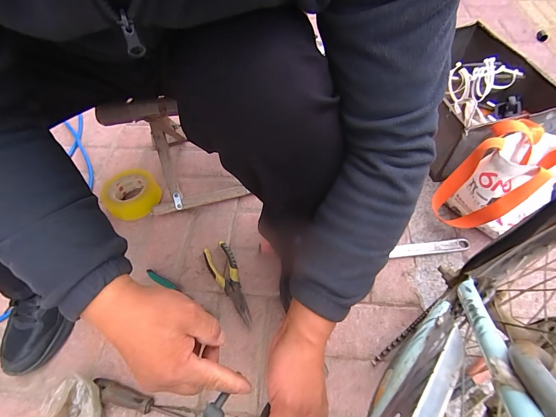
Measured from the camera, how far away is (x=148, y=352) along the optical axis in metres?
0.271

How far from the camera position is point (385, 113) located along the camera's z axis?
273 mm

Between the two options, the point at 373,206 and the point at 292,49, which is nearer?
the point at 292,49

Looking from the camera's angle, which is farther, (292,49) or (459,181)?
(459,181)

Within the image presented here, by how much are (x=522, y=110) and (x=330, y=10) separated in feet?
2.475

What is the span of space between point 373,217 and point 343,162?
0.068m

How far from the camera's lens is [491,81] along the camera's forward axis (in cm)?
69.6

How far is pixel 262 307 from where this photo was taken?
601mm

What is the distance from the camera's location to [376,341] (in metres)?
0.549

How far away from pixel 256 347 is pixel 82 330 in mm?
337

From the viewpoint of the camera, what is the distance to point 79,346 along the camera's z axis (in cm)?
56.3

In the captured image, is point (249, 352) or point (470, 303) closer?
point (470, 303)

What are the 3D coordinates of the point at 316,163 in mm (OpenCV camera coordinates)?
(39, -46, 309)

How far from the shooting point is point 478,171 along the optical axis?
1.840ft

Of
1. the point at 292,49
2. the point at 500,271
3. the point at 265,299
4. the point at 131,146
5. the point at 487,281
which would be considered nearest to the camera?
the point at 292,49

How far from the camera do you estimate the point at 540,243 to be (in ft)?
1.435

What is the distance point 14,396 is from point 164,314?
482mm

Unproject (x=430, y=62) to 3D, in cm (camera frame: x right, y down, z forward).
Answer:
(12.8, -12.3, 25.4)

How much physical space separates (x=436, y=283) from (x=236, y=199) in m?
0.475

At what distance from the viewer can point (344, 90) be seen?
10.80 inches

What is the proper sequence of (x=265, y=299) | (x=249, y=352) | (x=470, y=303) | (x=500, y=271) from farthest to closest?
1. (x=265, y=299)
2. (x=249, y=352)
3. (x=500, y=271)
4. (x=470, y=303)

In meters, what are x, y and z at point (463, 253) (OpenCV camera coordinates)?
(0.394, 0.096, 0.641)

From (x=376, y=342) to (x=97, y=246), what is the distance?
0.484 metres
